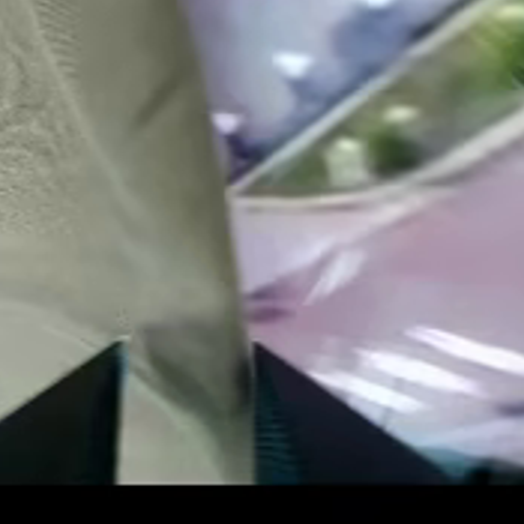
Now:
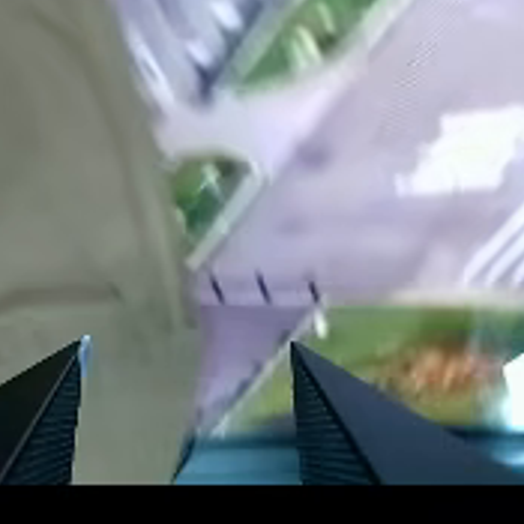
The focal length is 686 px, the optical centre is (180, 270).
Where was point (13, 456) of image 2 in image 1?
on the gripper
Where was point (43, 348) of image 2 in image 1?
[127, 258]
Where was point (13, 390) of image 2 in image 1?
on the gripper
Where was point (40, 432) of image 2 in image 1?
on the gripper
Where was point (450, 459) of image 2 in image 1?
on the gripper
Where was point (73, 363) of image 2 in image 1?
on the gripper
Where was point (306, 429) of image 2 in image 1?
on the gripper
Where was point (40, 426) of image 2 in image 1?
on the gripper
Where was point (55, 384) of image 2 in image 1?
on the gripper
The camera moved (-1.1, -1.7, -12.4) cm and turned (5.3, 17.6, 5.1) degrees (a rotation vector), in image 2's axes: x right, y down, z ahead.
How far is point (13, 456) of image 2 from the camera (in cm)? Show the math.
Match in image 1: it moves with the camera, so can't triangulate
Estimated depth ≈ 10.6 cm
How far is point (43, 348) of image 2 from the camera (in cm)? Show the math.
Match in image 1: (127, 258)
Lens distortion: small
With the camera's turn undone = (127, 258) rotated by (-5.3, -17.6, -5.1) degrees = (-96, 339)
Shift in x = -96 − 43 = -139 px
Pixels from centre = -96 − 180 = -276 px
Depth = (focal length × move right − pixels from centre × move ahead) / shift = (686 × (-1.1) − (-276) × (-12.4)) / (-139) = (-754.6 − 3422.4) / (-139) = -4177 / (-139) = 30.1 cm
